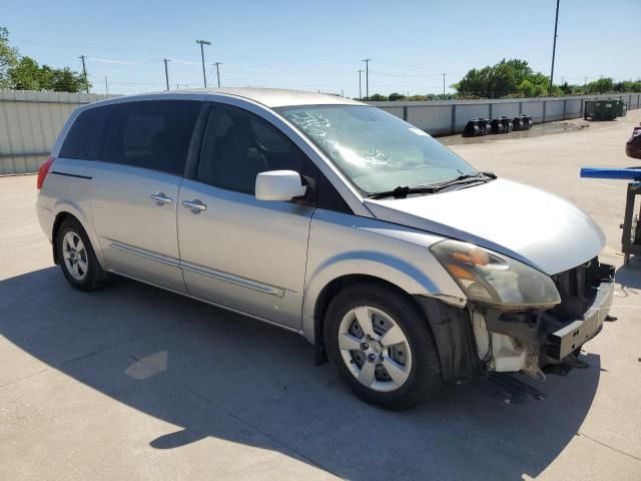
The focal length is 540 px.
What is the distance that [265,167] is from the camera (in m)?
3.55

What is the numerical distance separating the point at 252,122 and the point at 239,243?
0.83 m

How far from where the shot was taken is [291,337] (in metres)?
4.09

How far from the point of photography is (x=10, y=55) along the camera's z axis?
179ft

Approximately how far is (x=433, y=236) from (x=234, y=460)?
151 centimetres

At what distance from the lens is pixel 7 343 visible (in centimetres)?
405

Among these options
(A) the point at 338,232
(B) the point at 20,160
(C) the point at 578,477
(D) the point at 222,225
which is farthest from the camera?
(B) the point at 20,160

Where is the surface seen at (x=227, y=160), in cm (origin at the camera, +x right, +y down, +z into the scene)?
(-65, -56, 374)

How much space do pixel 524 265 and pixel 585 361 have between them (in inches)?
54.7

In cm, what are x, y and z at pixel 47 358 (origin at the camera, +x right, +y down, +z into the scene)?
(-194, 84, 380)

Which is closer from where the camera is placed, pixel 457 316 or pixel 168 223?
pixel 457 316

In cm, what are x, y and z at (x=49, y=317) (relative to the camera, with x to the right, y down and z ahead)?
(-229, 65, 452)

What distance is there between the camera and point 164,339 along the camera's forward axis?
13.4ft

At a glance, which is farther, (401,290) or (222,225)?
(222,225)

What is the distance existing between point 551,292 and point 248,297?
1.89 metres

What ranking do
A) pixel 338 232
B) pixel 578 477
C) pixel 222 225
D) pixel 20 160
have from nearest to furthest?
pixel 578 477, pixel 338 232, pixel 222 225, pixel 20 160

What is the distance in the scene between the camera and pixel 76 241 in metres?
4.98

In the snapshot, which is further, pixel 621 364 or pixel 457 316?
pixel 621 364

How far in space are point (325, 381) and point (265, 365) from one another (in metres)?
0.46

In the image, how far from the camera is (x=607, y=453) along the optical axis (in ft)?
8.78

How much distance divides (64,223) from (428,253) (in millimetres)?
3761

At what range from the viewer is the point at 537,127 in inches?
1554

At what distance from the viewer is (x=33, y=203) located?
1012 centimetres
